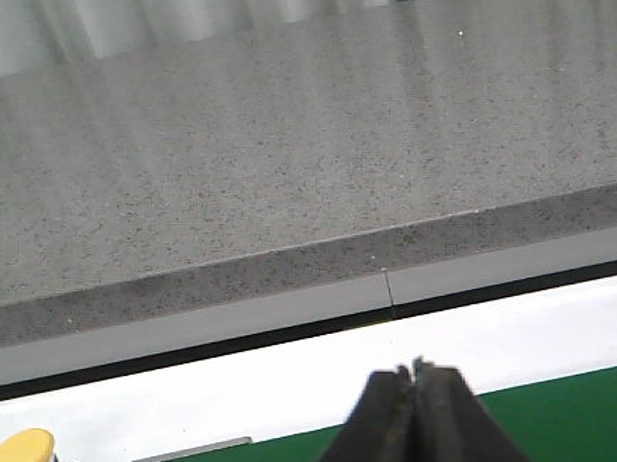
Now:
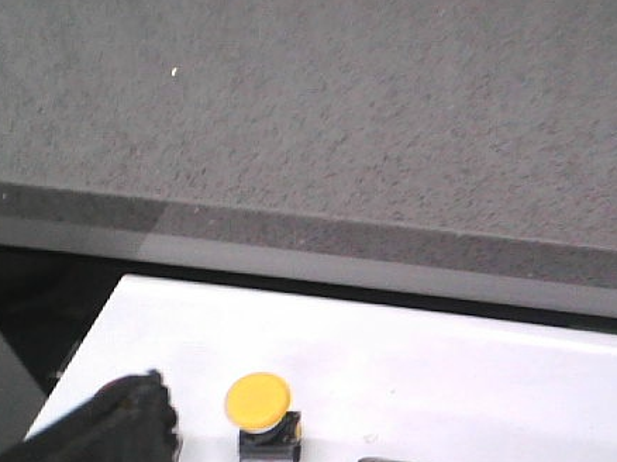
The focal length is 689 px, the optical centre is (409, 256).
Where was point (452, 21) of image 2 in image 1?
[201, 120]
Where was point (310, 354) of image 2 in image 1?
[104, 421]
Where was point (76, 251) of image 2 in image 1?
out of view
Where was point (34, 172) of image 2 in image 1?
out of view
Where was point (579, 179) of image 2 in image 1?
[306, 199]
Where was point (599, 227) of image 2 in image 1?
[322, 227]
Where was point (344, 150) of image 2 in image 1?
[100, 234]
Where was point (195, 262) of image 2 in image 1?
out of view
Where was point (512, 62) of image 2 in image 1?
[251, 134]
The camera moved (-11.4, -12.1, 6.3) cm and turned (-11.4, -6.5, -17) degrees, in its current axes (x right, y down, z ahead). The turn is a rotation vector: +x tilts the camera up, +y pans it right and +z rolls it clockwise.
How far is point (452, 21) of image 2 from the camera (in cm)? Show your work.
Match in image 1: (201, 120)
Lens distortion: small
Without the rotation = (201, 120) rotated by (11.4, 6.5, 17) degrees = (343, -70)
Disparity in x = 343 − 452 = -109 px
Pixels from centre = 343 − 409 = -66 px
Depth = (focal length × move right − pixels from centre × move ahead) / disparity = (689 × (-11.4) − (-66) × 6.3) / (-109) = (-7854.6 − (-415.8)) / (-109) = -7438.8 / (-109) = 68.2 cm
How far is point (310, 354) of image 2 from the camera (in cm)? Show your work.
Match in image 1: (104, 421)
Lens distortion: small
Without the rotation = (104, 421) rotated by (11.4, 6.5, 17) degrees = (183, 200)
Disparity in y = 200 − 354 = -154 px
Pixels from centre = 200 − 256 = -56 px
Depth = (focal length × move down − pixels from centre × move ahead) / disparity = (689 × (-12.1) − (-56) × 6.3) / (-154) = (-8336.9 − (-352.8)) / (-154) = -7984.1 / (-154) = 51.8 cm
